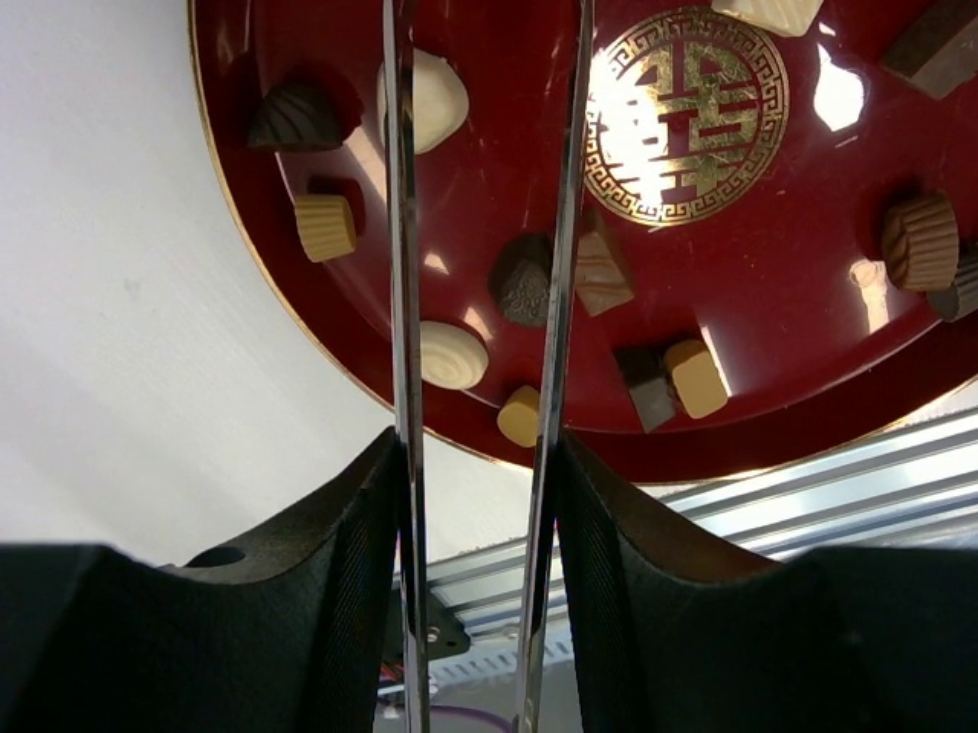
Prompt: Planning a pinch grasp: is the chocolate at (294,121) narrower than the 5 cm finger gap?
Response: Yes

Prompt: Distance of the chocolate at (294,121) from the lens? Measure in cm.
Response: Its depth is about 19 cm.

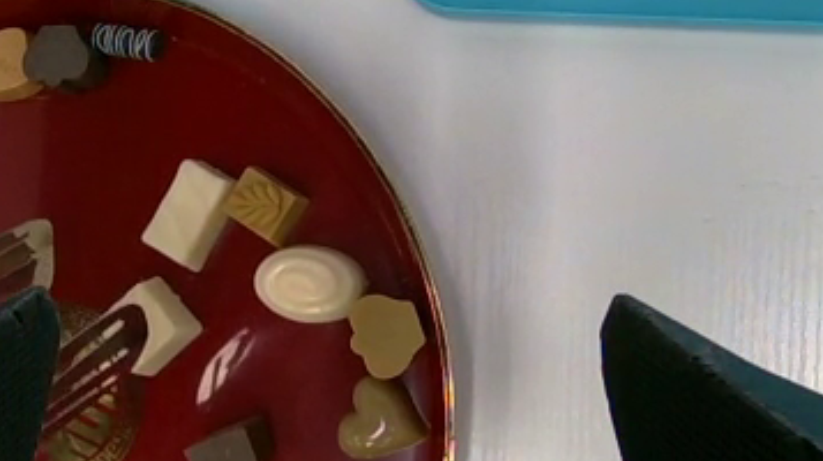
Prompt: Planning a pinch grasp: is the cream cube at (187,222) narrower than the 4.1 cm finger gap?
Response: Yes

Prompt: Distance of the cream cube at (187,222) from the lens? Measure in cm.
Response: Its depth is about 31 cm.

